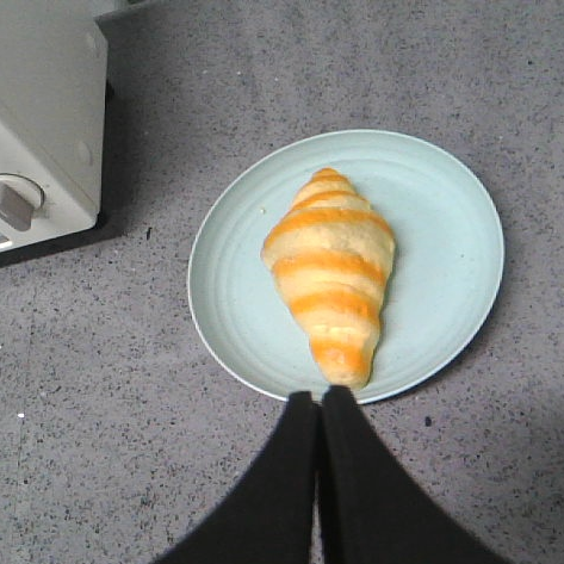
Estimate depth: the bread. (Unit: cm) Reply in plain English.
From the viewpoint of this photo, the bread is 34.0 centimetres away.

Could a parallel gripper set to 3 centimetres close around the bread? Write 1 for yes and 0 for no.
0

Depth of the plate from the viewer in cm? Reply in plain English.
From the viewpoint of this photo, the plate is 38.9 centimetres away.

